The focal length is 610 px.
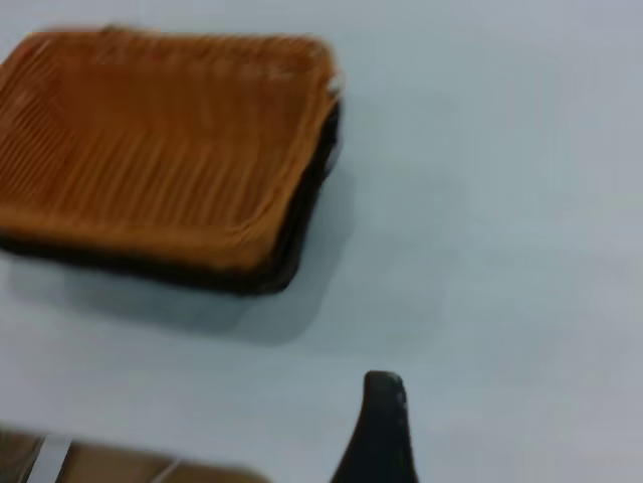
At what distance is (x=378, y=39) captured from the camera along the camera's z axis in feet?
2.165

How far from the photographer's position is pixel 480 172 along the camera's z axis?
1.833ft

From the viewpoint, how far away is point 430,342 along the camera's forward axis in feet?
1.584

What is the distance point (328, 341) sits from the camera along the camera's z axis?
49.5 centimetres

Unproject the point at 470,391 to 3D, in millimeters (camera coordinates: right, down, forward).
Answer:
(115, 108, 459)

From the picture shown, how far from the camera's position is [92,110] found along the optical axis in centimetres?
61.1

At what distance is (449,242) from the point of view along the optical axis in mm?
527

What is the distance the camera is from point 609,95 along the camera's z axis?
58.6 cm

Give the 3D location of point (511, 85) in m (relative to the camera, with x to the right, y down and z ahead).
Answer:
(0.193, -0.159, 0.606)

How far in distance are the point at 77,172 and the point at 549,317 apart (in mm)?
448

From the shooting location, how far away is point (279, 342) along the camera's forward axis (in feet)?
1.636

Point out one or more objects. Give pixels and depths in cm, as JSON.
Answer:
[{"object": "stacked brown basket", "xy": [161, 140], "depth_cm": 60.8}]

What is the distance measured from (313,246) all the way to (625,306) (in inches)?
10.01

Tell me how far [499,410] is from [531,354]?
0.051 metres

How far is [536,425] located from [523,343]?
6.2 cm
